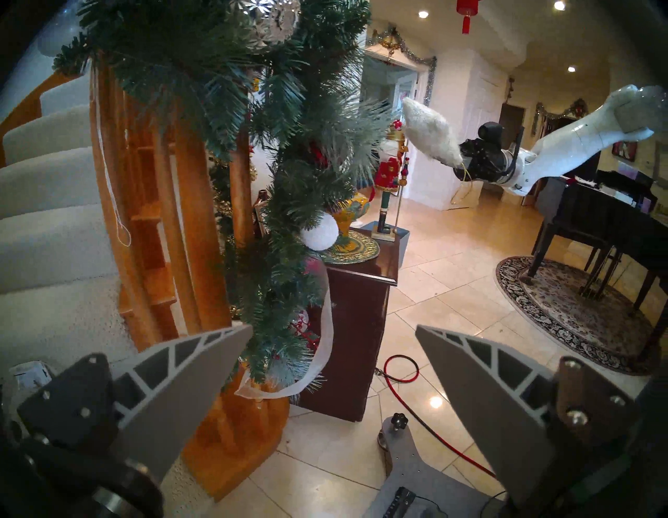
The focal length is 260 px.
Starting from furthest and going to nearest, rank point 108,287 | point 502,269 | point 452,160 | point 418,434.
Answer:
1. point 502,269
2. point 418,434
3. point 108,287
4. point 452,160

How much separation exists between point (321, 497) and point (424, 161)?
4224 mm

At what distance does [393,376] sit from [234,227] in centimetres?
108.5

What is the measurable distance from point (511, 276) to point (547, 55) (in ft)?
11.695

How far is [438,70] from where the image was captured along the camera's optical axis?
10.830 ft

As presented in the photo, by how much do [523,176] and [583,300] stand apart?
2368 mm

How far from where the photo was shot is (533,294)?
75.78 inches

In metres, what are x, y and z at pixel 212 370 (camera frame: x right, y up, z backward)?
(-0.043, -0.039, -0.085)

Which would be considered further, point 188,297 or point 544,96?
point 544,96

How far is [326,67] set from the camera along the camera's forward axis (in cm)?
29.3

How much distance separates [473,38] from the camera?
254.0cm

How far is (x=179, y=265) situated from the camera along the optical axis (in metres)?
0.364

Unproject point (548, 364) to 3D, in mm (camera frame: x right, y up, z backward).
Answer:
(1249, -612, -1267)

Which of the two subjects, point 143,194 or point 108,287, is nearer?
point 108,287

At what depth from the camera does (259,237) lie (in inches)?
16.16

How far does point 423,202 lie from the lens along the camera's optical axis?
13.560 feet

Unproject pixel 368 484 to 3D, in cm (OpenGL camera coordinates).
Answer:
(12.0, -76.7, -75.9)

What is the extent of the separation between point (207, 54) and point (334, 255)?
0.571 m

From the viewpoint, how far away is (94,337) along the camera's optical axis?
0.555 metres

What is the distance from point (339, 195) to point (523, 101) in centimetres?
600.4

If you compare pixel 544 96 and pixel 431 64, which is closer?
pixel 431 64

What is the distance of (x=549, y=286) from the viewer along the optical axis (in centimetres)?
206.7

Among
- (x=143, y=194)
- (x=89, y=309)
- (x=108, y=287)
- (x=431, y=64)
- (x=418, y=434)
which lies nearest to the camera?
(x=89, y=309)
